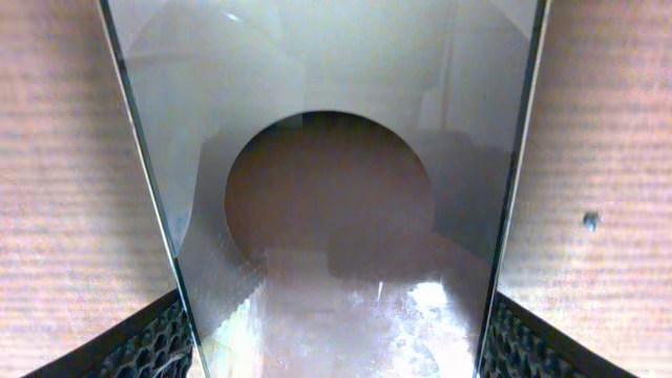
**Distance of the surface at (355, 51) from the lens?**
6.8 cm

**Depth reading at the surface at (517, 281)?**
9.3 cm

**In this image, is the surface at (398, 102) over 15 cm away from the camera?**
no

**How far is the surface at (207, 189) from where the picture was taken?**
7.9 cm

